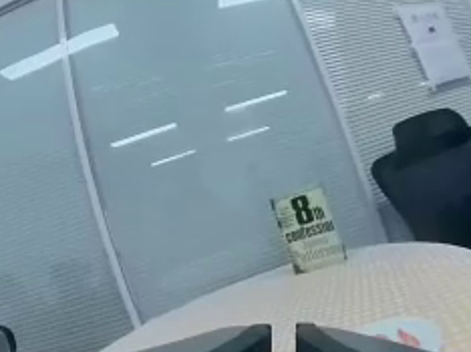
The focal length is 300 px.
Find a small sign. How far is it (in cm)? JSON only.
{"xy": [304, 216], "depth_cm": 90.4}
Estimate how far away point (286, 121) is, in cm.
127.7
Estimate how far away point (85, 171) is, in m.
1.120
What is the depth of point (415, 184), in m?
1.130
